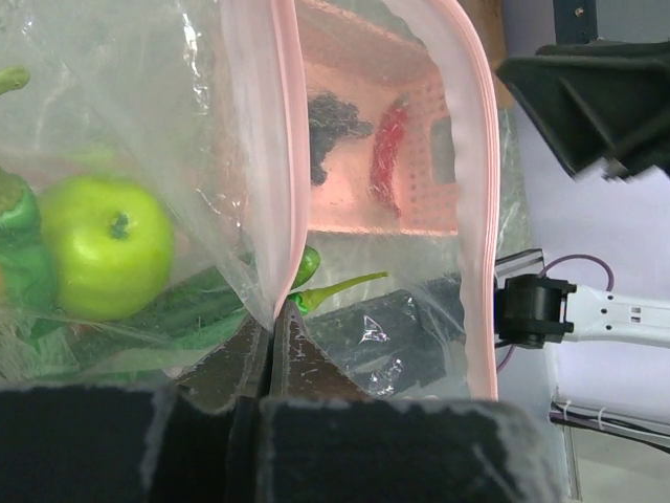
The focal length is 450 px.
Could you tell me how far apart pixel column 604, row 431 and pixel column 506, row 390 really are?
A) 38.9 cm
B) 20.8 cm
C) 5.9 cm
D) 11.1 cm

B

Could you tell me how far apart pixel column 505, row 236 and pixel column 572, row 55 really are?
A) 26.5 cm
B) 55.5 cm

B

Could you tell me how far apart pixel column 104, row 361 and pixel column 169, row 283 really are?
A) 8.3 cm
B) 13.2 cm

A

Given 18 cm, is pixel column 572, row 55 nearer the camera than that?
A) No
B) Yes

A

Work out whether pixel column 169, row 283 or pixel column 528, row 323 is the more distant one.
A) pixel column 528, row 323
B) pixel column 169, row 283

A

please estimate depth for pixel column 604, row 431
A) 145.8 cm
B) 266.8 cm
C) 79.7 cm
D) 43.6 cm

C

